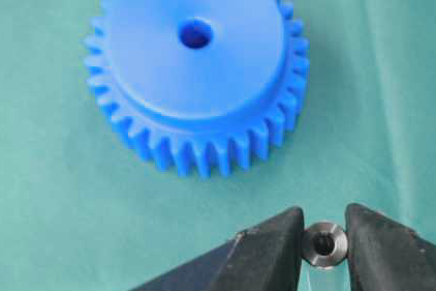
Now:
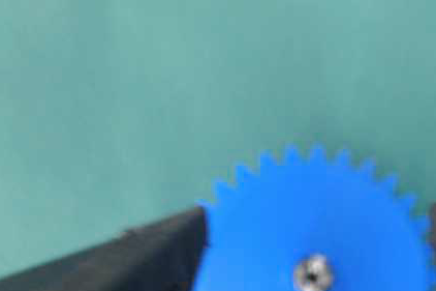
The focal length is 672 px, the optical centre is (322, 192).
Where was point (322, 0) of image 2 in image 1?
out of view
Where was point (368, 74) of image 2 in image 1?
out of view
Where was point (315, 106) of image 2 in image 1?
out of view
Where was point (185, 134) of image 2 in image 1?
out of view
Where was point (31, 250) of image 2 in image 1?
out of view
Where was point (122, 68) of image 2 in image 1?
out of view
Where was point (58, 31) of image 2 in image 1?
out of view
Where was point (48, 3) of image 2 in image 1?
out of view
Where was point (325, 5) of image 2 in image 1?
out of view
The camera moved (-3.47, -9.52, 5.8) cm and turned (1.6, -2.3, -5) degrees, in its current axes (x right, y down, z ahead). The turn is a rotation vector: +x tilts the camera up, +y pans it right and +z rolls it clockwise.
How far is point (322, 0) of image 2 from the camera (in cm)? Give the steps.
Same point in image 1: out of view, so can't triangulate
Depth ≈ 24.3 cm
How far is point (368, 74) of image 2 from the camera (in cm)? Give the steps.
Same point in image 1: out of view, so can't triangulate
Depth ≈ 23.8 cm
